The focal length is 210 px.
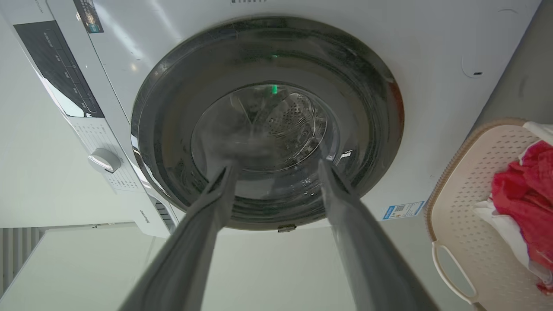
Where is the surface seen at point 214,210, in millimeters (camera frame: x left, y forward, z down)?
(25, 90, 23)

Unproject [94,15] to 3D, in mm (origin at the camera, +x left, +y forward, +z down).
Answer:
(257, 292, -199)

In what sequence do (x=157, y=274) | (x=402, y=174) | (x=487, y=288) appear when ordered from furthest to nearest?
(x=402, y=174)
(x=487, y=288)
(x=157, y=274)

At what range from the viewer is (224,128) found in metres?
0.428

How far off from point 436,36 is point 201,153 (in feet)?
1.550

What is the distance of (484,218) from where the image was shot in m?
0.412

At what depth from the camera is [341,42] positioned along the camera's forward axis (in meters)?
0.293

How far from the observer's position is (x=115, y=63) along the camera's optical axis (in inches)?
13.04

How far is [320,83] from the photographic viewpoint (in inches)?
13.09

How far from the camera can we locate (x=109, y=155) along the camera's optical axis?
431mm

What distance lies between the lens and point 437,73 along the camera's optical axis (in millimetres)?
386

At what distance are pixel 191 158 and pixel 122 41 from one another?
0.711 feet

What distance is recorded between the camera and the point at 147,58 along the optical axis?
32.2 cm

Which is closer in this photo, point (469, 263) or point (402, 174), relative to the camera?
point (469, 263)

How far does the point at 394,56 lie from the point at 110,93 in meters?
0.491

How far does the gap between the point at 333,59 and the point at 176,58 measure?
0.216 metres

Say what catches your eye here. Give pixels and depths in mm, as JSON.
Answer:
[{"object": "basket", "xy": [471, 185], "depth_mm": 407}]

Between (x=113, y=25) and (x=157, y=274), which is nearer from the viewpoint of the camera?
(x=157, y=274)
